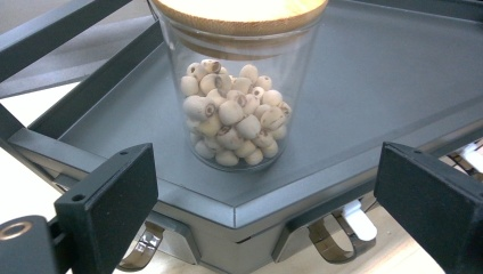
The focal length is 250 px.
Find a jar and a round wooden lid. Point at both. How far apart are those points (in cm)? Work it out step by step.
Jar: pixel (238, 42), depth ≈ 8.8 cm
Round wooden lid: pixel (273, 19), depth ≈ 8.2 cm
Gap in the image plane ≈ 1.3 cm
Depth gap = 8.8 - 8.2 = 0.6 cm
Straight-line distance = √(gap in the image plane² + depth gap²) = √(1.3² + 0.6²) = 1.4 cm
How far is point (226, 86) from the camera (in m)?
0.103
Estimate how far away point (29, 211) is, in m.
0.240
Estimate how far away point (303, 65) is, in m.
0.110
